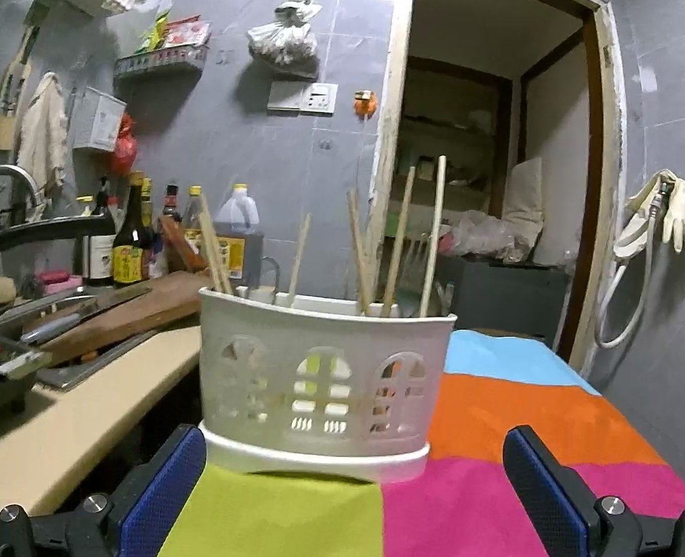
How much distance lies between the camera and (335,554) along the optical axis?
15.6 centimetres

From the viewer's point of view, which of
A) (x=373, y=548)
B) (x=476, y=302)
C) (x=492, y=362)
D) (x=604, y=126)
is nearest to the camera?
(x=373, y=548)

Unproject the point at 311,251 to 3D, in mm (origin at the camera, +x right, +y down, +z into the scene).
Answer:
(-77, -69, 889)

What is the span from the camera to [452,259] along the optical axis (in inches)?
53.07

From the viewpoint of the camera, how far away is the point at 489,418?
0.34 metres

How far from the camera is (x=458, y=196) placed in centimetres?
211.0

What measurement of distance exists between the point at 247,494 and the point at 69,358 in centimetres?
34.3

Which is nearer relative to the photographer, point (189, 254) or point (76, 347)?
point (76, 347)

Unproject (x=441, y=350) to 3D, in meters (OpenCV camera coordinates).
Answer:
(0.070, 0.050, 0.240)

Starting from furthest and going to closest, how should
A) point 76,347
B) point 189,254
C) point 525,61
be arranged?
point 525,61 > point 189,254 > point 76,347

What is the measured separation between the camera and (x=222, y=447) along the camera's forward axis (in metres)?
0.23

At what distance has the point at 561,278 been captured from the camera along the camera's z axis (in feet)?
4.15

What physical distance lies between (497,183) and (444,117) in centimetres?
53.9

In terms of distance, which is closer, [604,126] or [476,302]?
[604,126]

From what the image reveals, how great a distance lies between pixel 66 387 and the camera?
0.27 m

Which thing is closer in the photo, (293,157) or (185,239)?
(185,239)

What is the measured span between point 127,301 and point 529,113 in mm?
2162

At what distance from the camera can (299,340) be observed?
0.22 metres

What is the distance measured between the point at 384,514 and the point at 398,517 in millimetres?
10

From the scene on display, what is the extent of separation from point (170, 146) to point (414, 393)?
0.93m

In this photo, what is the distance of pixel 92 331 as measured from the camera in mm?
404

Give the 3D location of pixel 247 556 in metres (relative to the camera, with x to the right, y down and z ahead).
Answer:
(-0.055, 0.151, 0.146)

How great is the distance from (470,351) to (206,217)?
43.4cm
